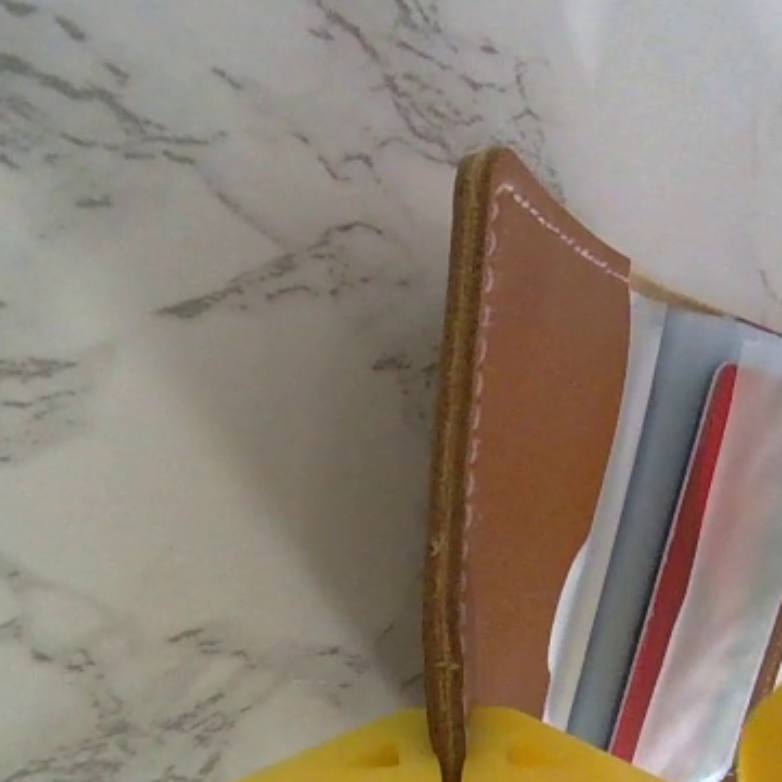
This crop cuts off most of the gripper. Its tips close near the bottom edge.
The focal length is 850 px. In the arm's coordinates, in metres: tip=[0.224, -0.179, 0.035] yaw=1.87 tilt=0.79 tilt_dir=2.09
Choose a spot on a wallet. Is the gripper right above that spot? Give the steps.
Wallet: at (635, 453)
Going straight down, the gripper lands at: (315, 666)
Error right in the picture ≈ 0.057 m
Error up in the picture ≈ 0.019 m
Picture right, in the arm's axes = (cos(yaw), sin(yaw)) = (cos(1.87), sin(1.87)) = (-0.295, 0.956)
Picture up, in the arm's axes = (-sin(yaw), cos(yaw)) = (-0.956, -0.295)
Move = error right · picture right + error up · picture up = 0.057 · (-0.295, 0.956) + 0.019 · (-0.956, -0.295) = (-0.035, 0.049) m
Goal = tip + move = (0.224, -0.179) + (-0.035, 0.049) = (0.189, -0.130) m
Length of the move = √((-0.035)² + 0.049²) = 0.060 m
Lined up (within 0.02 m)? 0.060 ≥ 0.02, so no
